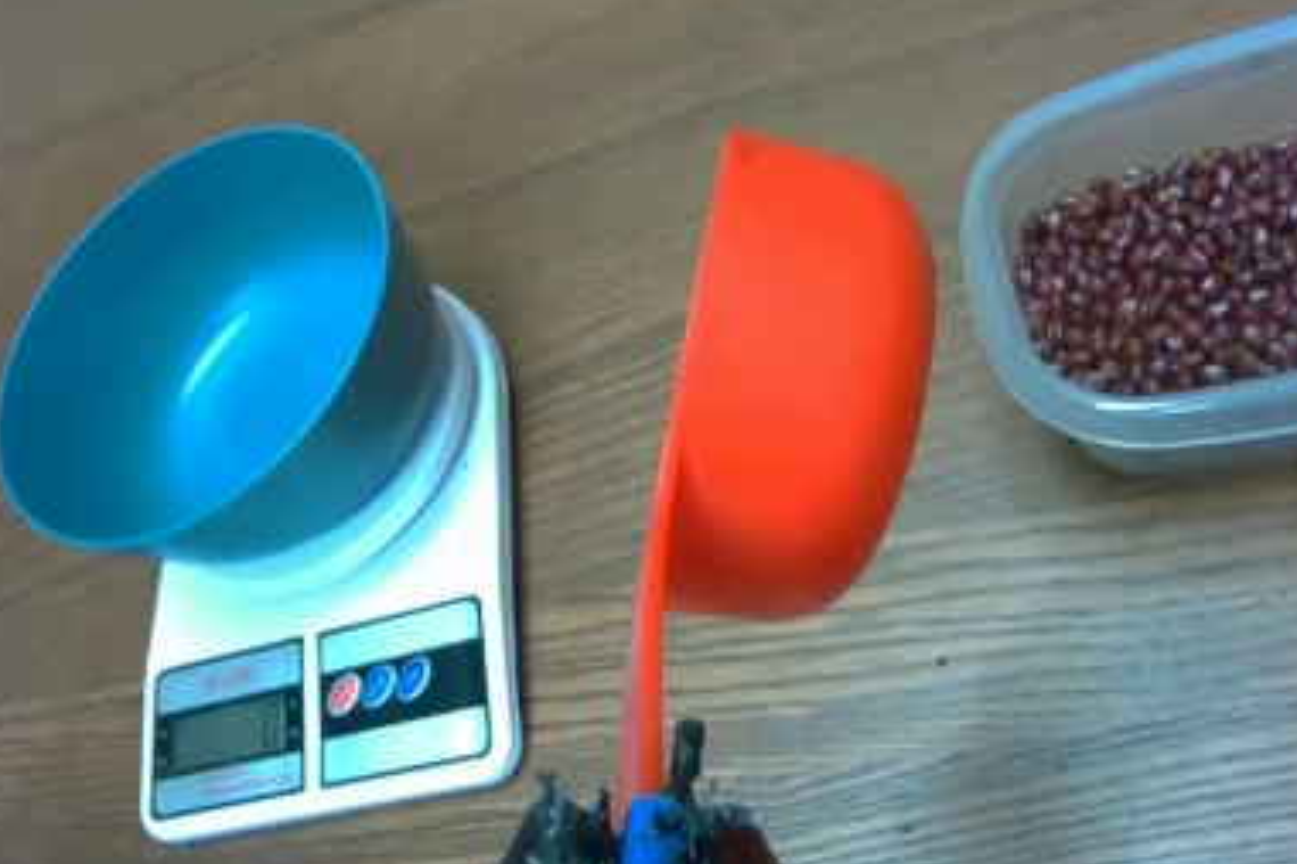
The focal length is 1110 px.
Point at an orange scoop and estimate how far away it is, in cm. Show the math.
Position in the image: (810, 326)
Edges: (662, 461), (893, 507)
Span in the image = √((893 - 662)² + (507 - 461)²) = 236 px
True span ≈ 2.6 cm
Distance from the camera = focal length × true span / span in the image = 1110 × 2.6 / 236 = 12.2 cm
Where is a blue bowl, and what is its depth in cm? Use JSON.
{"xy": [226, 353], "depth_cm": 46.1}
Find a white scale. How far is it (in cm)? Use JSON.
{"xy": [332, 650], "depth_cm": 40.0}
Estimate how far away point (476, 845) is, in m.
0.372
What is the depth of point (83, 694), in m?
0.463
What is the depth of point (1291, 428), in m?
0.274
